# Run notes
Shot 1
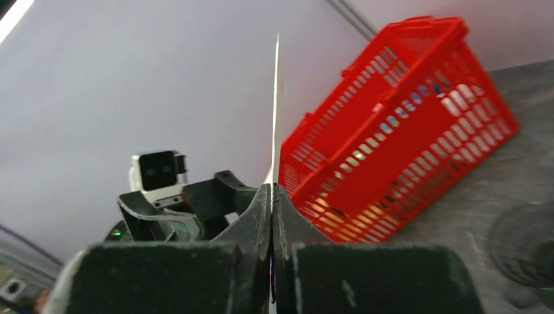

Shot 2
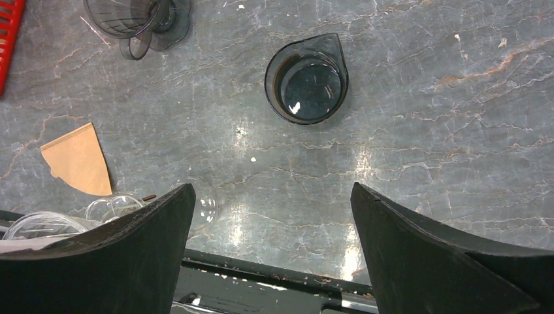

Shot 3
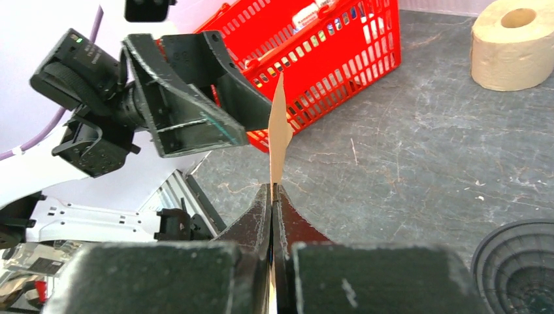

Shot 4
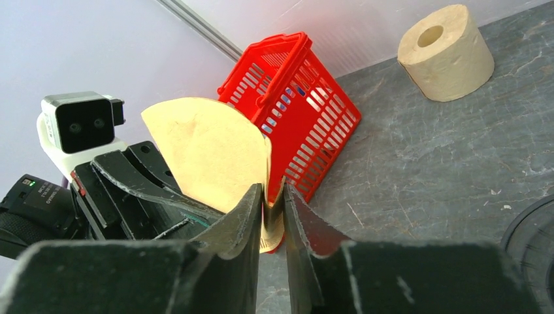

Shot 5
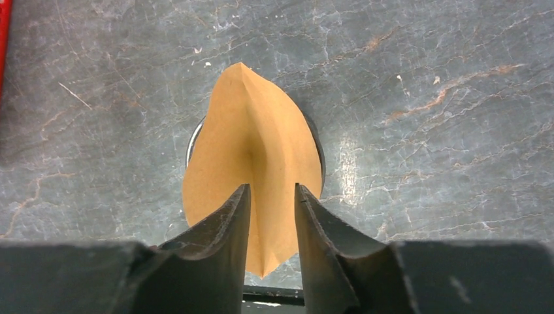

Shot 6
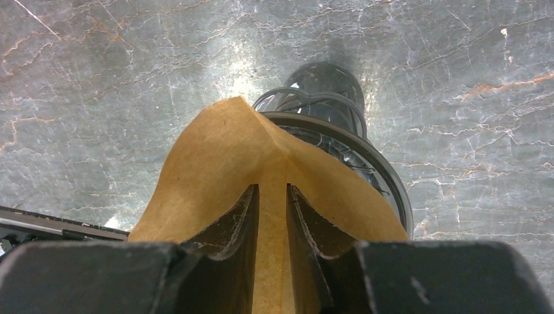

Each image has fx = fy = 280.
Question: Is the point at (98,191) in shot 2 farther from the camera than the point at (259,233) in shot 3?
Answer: Yep

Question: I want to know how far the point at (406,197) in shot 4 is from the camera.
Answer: 46.7 centimeters

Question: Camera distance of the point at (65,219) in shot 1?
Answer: 71.0 centimeters

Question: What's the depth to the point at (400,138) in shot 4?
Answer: 53.4 centimeters

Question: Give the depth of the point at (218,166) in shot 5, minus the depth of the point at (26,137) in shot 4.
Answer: -42.9 centimeters

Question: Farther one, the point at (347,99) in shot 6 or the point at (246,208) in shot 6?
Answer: The point at (347,99) in shot 6

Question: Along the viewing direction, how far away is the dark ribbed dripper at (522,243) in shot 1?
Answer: 38.2 centimeters

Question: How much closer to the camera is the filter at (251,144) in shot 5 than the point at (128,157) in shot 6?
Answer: 21.4 centimeters

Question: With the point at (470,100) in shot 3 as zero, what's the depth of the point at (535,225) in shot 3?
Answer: -28.9 centimeters

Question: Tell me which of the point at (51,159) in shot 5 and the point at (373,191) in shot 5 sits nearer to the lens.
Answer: The point at (373,191) in shot 5

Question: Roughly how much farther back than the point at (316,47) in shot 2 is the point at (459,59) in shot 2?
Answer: 8.7 centimeters

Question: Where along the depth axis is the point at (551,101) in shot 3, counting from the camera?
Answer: 44.5 centimeters

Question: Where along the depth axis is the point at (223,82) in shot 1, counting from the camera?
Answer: 74.2 centimeters

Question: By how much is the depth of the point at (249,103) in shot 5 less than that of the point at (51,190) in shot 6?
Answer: 28.5 centimeters

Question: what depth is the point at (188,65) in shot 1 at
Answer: 71.7 centimeters

